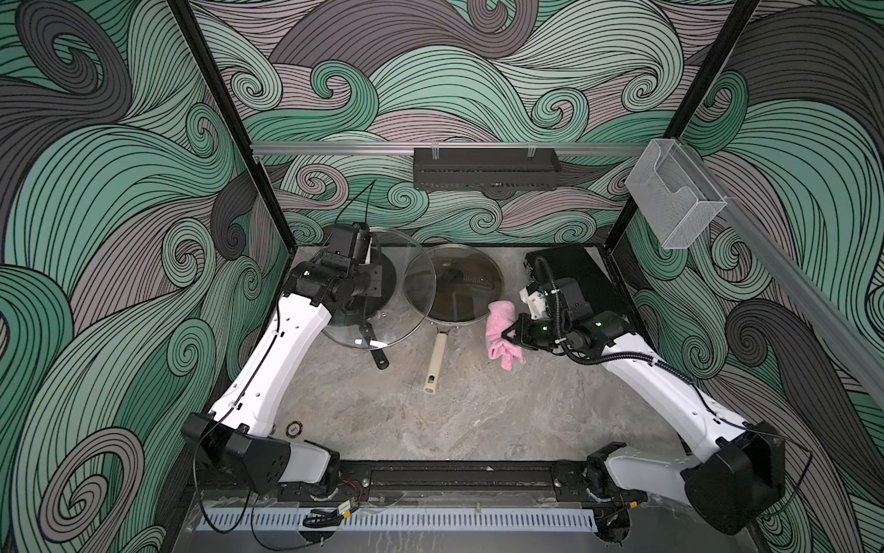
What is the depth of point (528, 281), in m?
1.12
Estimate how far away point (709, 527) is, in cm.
69.8
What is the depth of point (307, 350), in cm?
48.3
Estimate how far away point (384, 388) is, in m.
0.90
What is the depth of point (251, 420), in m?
0.40
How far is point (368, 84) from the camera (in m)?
0.86
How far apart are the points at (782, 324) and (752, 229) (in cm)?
19.5
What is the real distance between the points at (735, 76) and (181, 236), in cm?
129.6
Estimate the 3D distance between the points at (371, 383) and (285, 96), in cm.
79.3
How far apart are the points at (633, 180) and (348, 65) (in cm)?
85.4
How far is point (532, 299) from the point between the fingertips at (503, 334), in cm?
11.4
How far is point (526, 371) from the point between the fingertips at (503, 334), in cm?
20.0
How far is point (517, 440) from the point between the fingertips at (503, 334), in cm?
26.2
